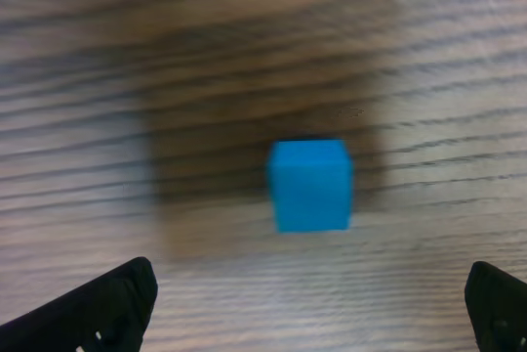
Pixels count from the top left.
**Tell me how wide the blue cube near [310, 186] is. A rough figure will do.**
3 cm

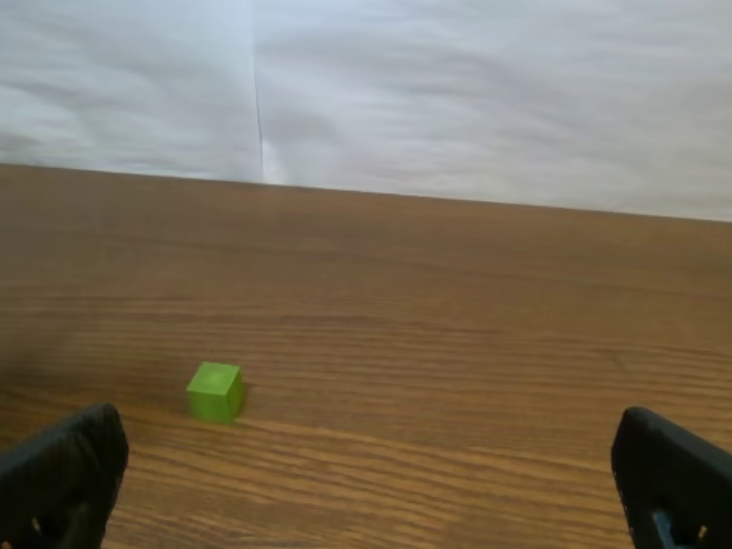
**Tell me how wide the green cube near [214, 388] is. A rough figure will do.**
4 cm

